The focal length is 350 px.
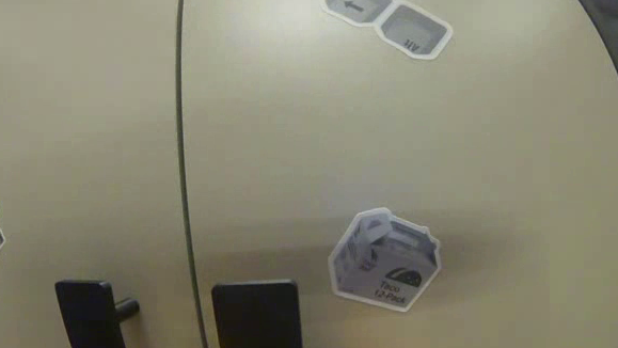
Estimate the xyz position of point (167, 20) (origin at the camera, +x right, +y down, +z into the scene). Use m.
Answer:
(-0.074, -0.100, 0.160)

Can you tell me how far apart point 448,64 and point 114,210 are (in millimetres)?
182

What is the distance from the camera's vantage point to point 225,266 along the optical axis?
14.3 cm

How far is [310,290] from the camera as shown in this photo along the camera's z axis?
140 mm

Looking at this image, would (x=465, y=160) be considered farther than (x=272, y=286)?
Yes

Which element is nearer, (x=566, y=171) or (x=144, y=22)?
(x=566, y=171)

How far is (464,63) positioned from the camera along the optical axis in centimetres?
14.9

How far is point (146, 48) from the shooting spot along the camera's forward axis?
15.8cm

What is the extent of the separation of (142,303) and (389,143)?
145 millimetres

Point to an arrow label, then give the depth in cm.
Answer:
(389, 18), 15.4 cm

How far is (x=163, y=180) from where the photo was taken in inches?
5.86

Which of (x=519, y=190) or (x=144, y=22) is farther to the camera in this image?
(x=144, y=22)

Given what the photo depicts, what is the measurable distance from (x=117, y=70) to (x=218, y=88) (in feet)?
0.206

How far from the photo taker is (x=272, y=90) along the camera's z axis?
0.497ft

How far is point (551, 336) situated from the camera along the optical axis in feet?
0.426

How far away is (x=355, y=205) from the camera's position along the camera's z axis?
14.3 cm

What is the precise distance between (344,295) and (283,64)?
0.399 feet

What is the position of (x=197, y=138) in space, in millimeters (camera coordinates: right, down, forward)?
(-50, -20, 150)
